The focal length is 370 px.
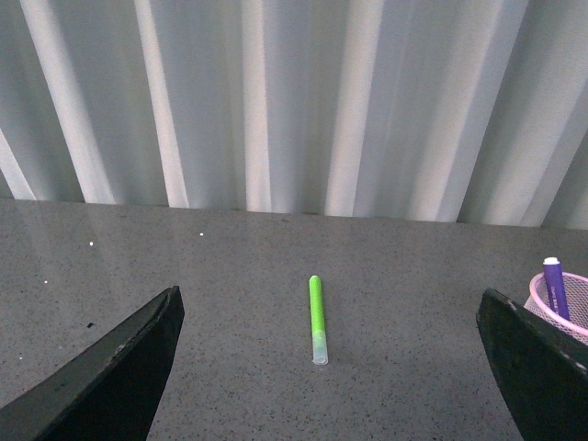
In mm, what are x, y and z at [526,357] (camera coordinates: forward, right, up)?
(80, 51, -29)

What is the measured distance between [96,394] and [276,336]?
1.231ft

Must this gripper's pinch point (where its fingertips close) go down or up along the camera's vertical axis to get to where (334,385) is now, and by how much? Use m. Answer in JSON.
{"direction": "down", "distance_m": 0.141}

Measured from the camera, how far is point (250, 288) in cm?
49.4

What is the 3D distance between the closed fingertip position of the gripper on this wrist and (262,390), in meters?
0.301

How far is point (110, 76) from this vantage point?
0.583 metres

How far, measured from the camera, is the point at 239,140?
62.3 centimetres

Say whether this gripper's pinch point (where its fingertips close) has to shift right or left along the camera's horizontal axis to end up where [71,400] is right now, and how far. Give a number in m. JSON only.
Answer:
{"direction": "left", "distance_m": 0.046}

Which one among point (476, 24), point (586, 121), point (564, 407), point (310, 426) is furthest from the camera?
point (586, 121)

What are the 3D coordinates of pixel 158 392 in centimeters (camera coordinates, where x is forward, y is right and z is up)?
(8.7, -3.2, -4.0)

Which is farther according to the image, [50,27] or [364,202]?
[364,202]

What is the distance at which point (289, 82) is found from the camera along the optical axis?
0.561 metres

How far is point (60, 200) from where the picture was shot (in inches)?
27.92

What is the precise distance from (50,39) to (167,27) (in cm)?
17.2

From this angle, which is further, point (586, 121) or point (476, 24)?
point (586, 121)

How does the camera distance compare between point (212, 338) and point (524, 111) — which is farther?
point (524, 111)

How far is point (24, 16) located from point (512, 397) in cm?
70.8

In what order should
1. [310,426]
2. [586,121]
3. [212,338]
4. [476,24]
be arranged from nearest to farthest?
[310,426] < [212,338] < [476,24] < [586,121]

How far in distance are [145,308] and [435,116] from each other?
1.984 ft

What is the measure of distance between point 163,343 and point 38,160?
732 mm

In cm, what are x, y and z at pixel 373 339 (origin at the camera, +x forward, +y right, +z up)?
(42.7, 9.3, -13.3)

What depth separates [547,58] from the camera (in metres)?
0.533

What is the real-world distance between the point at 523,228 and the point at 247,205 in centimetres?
51.1

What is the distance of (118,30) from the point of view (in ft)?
1.790

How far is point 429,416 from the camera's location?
347mm

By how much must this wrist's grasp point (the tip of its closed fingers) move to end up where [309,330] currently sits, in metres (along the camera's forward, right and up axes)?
(0.334, 0.009, -0.103)

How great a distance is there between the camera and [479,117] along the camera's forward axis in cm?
56.5
